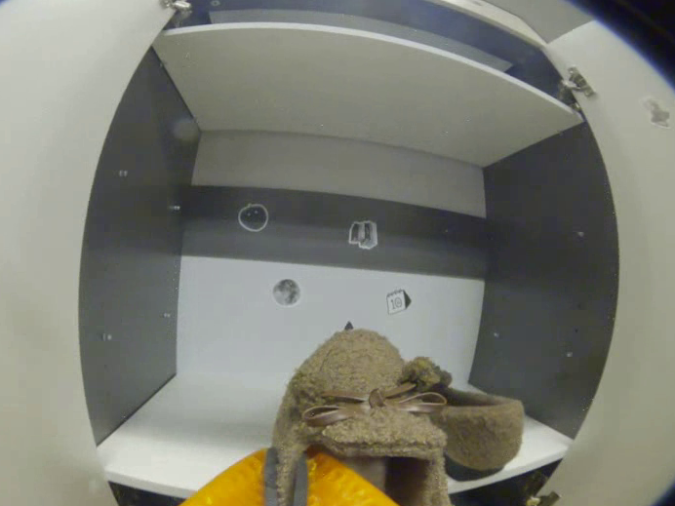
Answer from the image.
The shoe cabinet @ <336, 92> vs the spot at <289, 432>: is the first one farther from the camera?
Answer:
Yes.
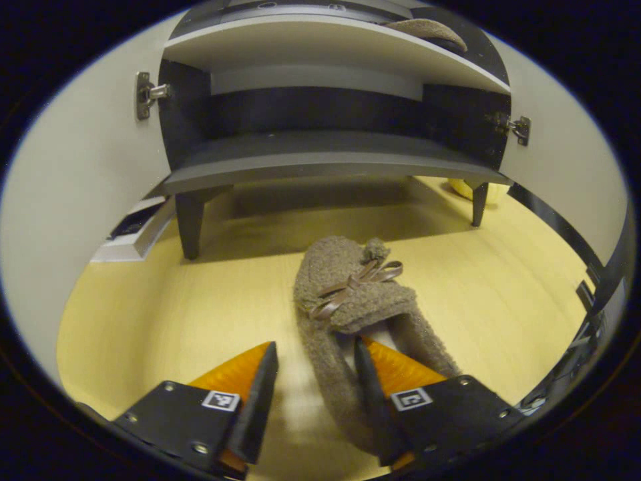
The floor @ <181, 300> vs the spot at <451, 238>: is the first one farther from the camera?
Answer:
No.
